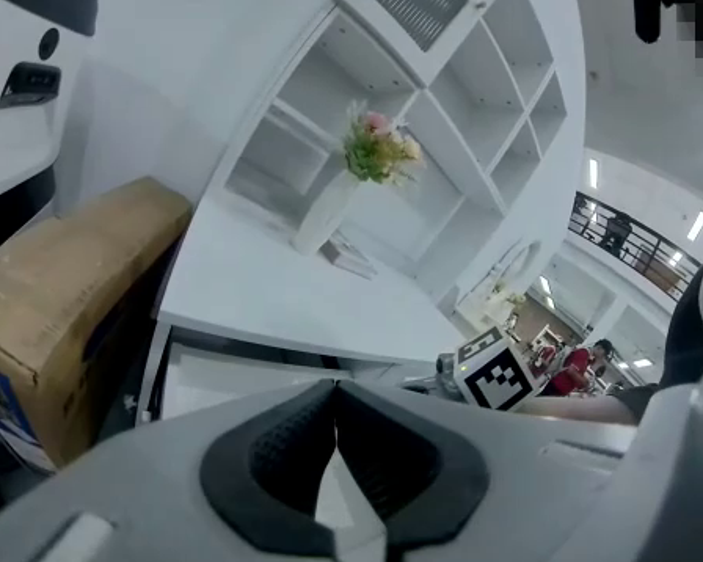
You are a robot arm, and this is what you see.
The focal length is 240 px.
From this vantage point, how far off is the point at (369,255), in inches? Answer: Close to 43.3 inches.
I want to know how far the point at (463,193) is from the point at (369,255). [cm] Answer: Estimated: 58.7 centimeters.
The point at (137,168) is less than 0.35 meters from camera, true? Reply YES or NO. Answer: NO.
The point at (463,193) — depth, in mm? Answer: Looks like 1108 millimeters.
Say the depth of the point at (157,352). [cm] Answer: About 23.2 centimeters from the camera.
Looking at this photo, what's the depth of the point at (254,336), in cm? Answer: About 25.7 centimeters.
